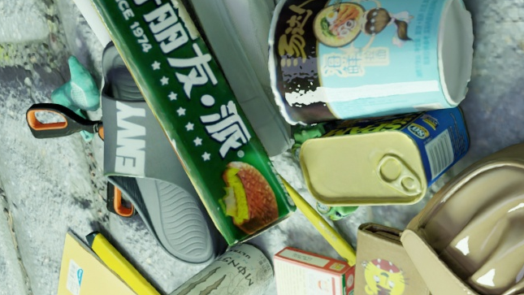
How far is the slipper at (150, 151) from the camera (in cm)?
73.5
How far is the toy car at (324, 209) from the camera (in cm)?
64.1
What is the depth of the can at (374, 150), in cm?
57.5
